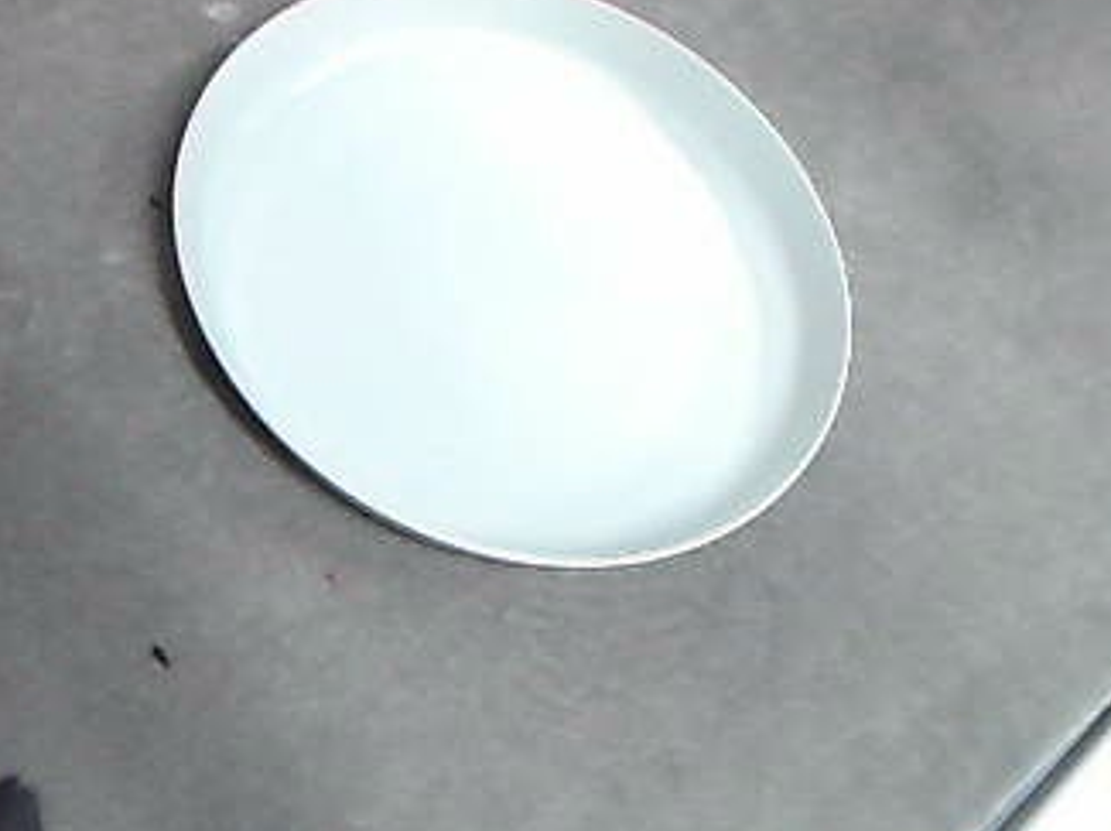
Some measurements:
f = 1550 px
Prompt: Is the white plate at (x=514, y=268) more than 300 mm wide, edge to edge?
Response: Nope.

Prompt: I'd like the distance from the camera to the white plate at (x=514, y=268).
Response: 0.426 m.

